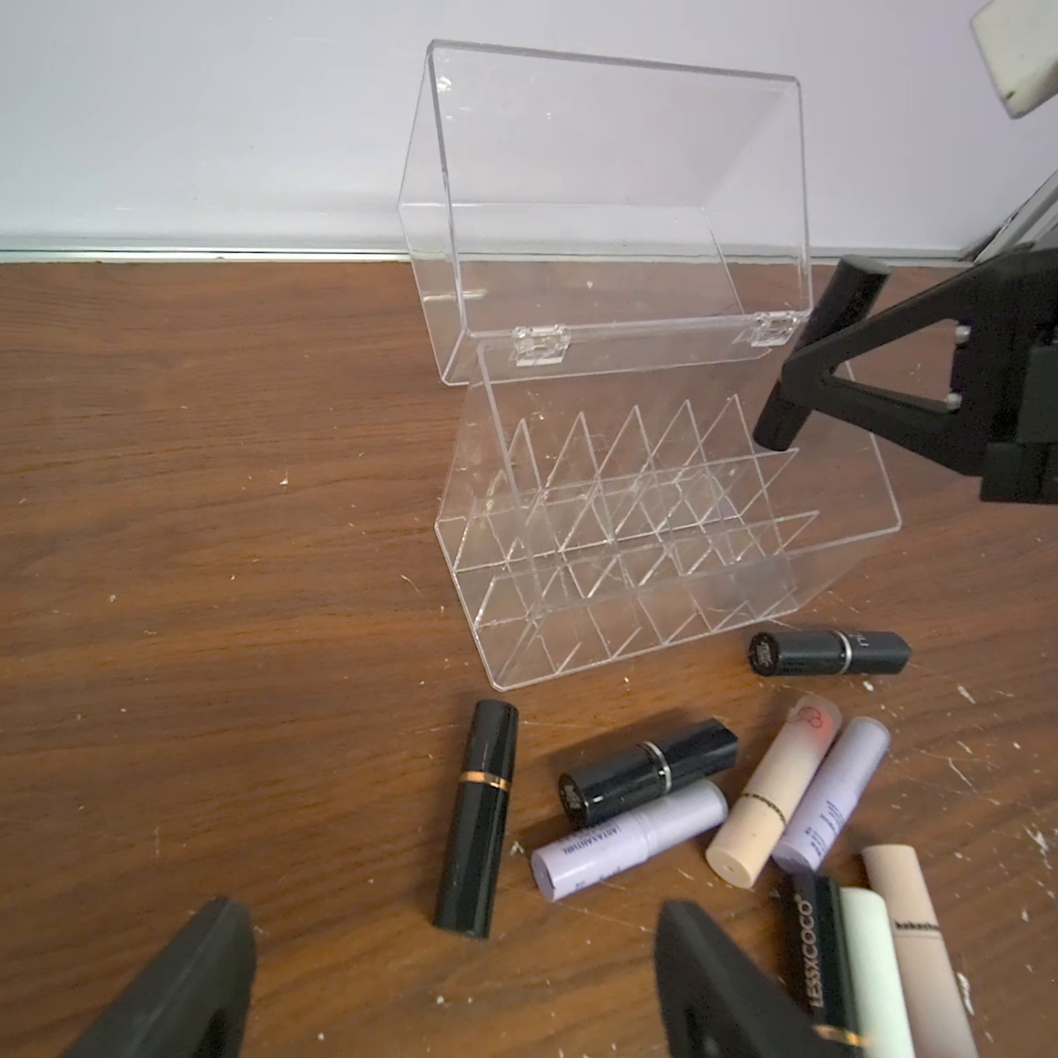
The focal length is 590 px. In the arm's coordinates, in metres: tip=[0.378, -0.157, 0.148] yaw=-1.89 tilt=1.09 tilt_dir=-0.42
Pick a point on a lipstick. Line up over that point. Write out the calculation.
Lipstick: at (488, 755)
Going straight down, the gripper lands at: (372, 969)
Error right in the image ≈ 0.038 m
Error up in the image ≈ 0.063 m
Image right, in the arm's axes = (cos(yaw), sin(yaw)) = (cos(-1.89), sin(-1.89)) = (-0.314, -0.949)
Image up, in the arm's axes = (-sin(yaw), cos(yaw)) = (0.949, -0.314)
Move = error right × image right + error up × image up = 0.038 × (-0.314, -0.949) + 0.063 × (0.949, -0.314) = (0.048, -0.056) m
Goal = tip + move = (0.378, -0.157) + (0.048, -0.056) = (0.426, -0.213) m
Distance to move = √(0.048² + (-0.056)²) = 0.074 m
Already lined up (within 0.02 m)? 0.074 ≥ 0.02, so no
